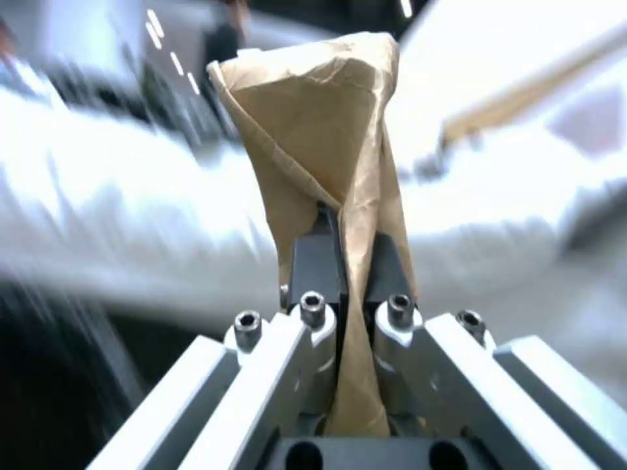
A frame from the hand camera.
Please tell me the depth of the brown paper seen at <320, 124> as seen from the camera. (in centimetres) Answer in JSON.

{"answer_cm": 12.9}

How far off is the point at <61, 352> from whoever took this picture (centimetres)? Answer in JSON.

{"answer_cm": 56.3}

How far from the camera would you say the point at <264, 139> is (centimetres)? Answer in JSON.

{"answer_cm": 13.1}

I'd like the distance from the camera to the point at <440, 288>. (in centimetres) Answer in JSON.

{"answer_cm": 52.1}

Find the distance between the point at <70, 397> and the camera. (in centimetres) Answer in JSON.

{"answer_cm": 57.4}

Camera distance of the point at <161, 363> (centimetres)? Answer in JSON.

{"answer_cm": 56.8}

